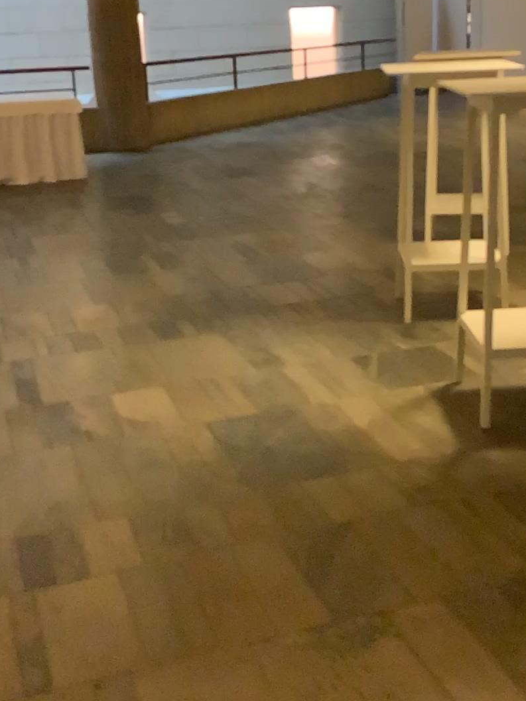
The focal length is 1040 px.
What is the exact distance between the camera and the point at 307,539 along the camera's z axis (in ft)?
9.83

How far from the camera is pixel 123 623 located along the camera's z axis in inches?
104

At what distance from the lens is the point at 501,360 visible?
3.77 meters

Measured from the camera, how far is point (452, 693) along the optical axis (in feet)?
7.60

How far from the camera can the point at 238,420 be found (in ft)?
12.6

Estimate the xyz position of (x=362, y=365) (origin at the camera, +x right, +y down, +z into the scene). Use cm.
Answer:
(41, 6, 431)

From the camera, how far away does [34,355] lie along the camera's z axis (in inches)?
182

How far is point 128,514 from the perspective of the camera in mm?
3191

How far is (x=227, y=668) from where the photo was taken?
2455mm

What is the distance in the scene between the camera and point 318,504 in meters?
3.19

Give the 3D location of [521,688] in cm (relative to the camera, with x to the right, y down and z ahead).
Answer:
(56, 73, 232)
